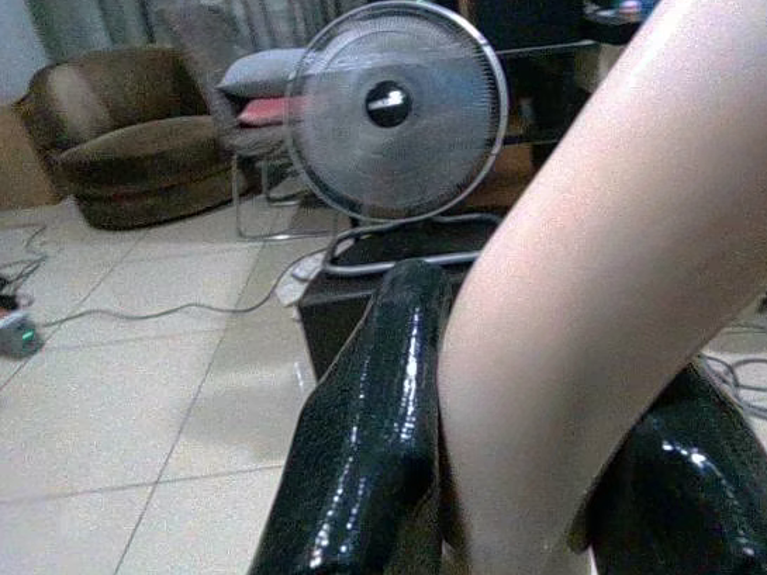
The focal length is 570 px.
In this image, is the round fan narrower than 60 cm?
yes

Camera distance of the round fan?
It's 104.0 cm away.

